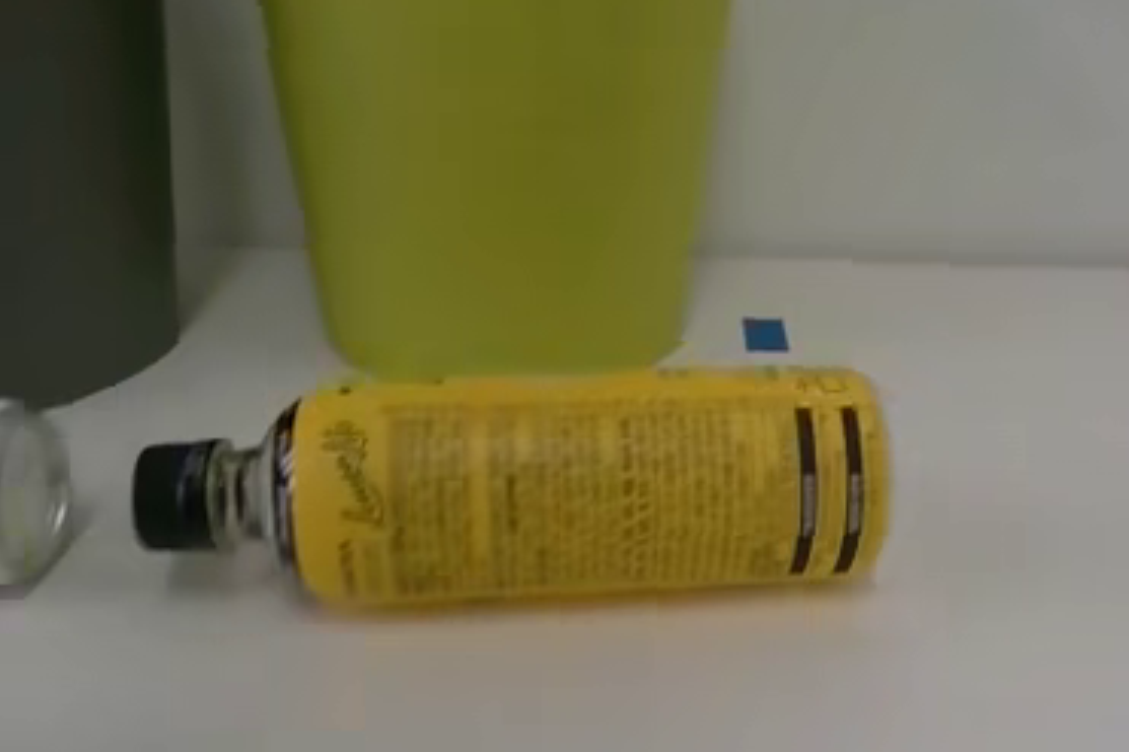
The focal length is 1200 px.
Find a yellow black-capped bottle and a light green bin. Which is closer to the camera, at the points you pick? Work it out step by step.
Yellow black-capped bottle: pixel (555, 488), depth: about 31.6 cm
Light green bin: pixel (488, 38), depth: about 39.5 cm
Comparison: 31.6 < 39.5
Closer to the camera: yellow black-capped bottle
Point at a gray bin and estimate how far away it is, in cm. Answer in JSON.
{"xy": [65, 44], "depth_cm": 39.0}
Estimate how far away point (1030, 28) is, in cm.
57.3
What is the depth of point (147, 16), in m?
0.431
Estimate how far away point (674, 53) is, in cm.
43.0
